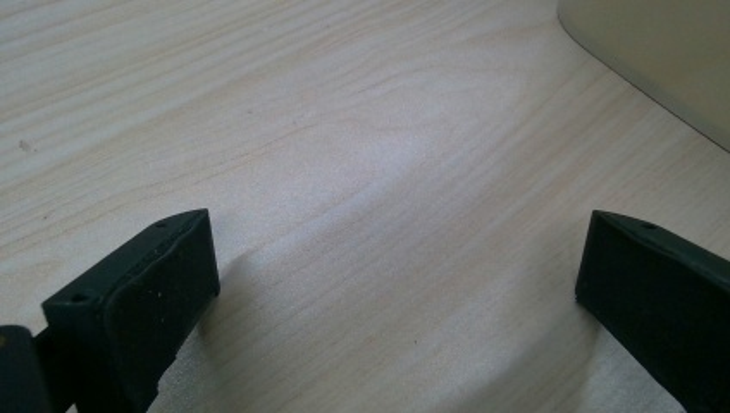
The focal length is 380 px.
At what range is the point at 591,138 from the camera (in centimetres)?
12.0

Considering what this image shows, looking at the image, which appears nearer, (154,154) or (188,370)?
(188,370)

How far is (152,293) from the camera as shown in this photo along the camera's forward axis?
0.063 m

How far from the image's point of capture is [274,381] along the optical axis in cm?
8.9

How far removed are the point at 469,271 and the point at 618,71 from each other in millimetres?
94

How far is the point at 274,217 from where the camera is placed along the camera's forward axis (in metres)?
0.107

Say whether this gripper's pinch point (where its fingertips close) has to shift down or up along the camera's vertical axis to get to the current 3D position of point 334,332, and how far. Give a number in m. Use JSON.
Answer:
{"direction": "down", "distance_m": 0.024}

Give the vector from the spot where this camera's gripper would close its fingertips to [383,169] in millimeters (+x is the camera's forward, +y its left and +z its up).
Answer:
(0, 4, 19)

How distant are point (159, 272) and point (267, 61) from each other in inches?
3.64

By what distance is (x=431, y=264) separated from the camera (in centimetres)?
10.2

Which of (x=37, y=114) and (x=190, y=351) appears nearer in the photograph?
(x=190, y=351)

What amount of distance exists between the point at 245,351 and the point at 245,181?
0.048 meters

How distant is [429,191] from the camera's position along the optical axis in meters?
0.111

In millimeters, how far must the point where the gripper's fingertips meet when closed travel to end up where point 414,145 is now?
28

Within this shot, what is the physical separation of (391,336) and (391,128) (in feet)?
0.209

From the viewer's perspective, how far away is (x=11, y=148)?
11.6cm

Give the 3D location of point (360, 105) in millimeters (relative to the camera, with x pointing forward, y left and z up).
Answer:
(124, 2, 34)

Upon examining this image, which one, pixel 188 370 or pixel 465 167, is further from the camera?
pixel 465 167

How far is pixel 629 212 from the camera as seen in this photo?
10.9 cm

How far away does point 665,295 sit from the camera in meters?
0.067

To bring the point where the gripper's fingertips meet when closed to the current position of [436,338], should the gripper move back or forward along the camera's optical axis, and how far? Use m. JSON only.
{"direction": "back", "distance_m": 0.020}

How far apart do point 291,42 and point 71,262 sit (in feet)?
0.325

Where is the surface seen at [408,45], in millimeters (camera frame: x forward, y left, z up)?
(136, -16, 59)

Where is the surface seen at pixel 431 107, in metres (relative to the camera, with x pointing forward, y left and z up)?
(0.124, -0.022, 0.033)

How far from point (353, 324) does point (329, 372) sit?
0.041 ft
